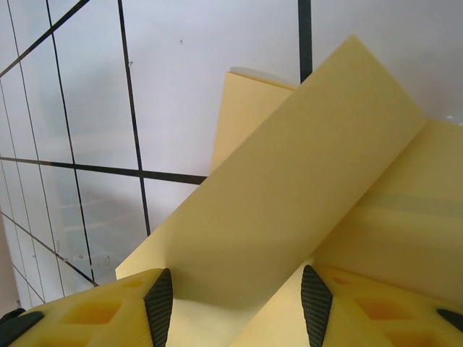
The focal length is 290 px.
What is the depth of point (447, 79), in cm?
6.1
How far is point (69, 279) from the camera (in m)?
0.292
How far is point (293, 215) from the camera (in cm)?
7.5
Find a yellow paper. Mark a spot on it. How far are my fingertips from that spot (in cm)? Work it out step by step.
Where the fingertips would meet: at (237, 281), depth: about 9.3 cm
Yellow paper: at (265, 207), depth: about 7.7 cm
Forward = object depth - fingertip depth = 7.7 - 9.3 = -1.6 cm
Right of the fingertips: about 0.7 cm
Down from the fingertips: about -2.6 cm
Straight-line distance = sqrt(forward^2 + right^2 + down^2) = sqrt((-1.6)^2 + 0.7^2 + (-2.6)^2) = 3.1 cm
